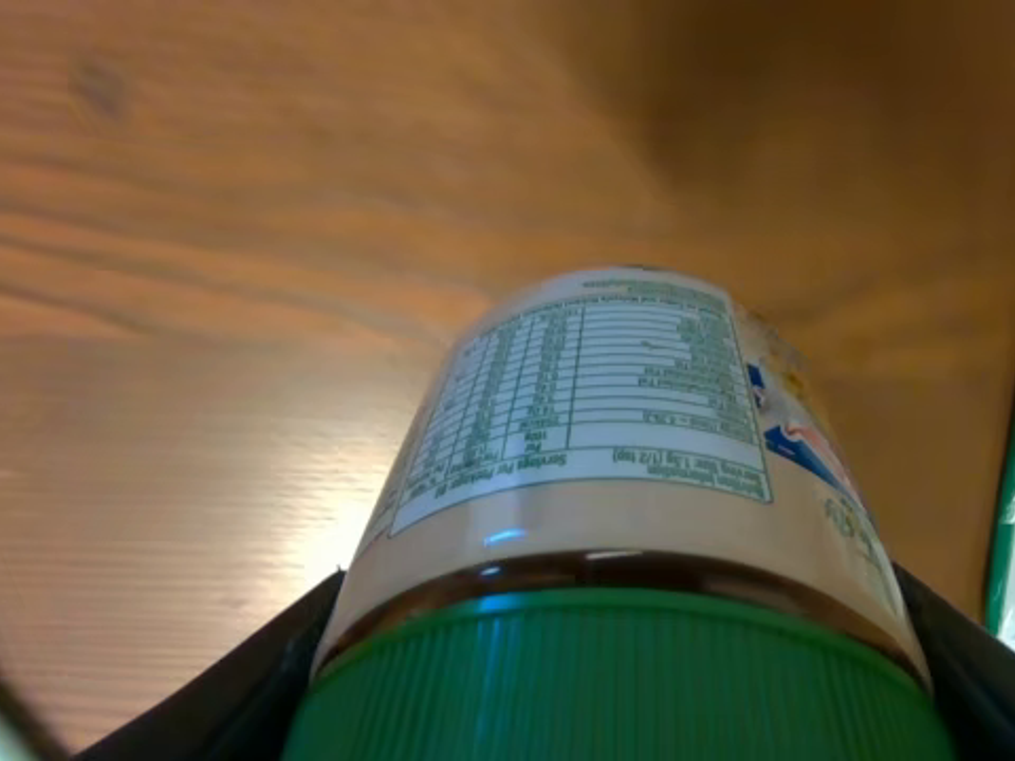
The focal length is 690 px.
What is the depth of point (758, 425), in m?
0.074
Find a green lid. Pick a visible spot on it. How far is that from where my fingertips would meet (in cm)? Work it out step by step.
Where the fingertips would meet: pixel (601, 629), depth ≈ 9.5 cm
Green lid: pixel (639, 675), depth ≈ 5.0 cm
Forward = object depth - fingertip depth = 5.0 - 9.5 = -4.5 cm
Right of the fingertips ≈ 0.3 cm
Down from the fingertips ≈ -1.3 cm
Distance = sqrt(forward^2 + right^2 + down^2) = sqrt((-4.5)^2 + 0.3^2 + (-1.3)^2) = 4.7 cm
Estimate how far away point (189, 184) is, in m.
0.237
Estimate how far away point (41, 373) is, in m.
0.246
